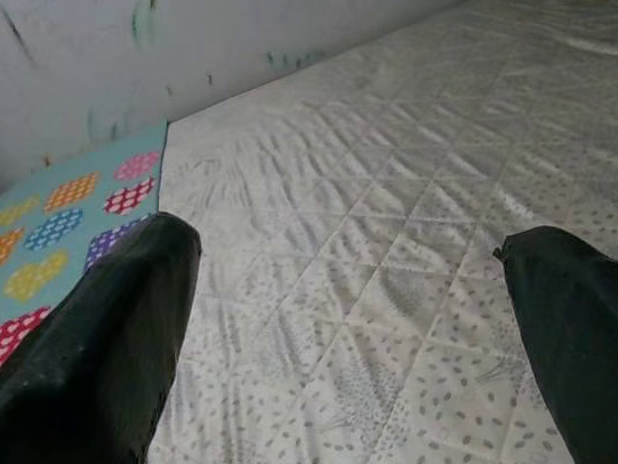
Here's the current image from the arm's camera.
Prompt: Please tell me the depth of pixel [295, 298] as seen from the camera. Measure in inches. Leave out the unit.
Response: 23.7

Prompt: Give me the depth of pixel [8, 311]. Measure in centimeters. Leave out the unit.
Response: 81.2

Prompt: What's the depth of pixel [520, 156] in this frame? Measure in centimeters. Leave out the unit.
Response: 68.2

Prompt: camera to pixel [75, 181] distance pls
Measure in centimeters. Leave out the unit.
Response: 117.3

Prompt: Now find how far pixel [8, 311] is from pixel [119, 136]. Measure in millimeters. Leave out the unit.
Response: 672

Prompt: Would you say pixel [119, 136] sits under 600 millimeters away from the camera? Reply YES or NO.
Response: NO.

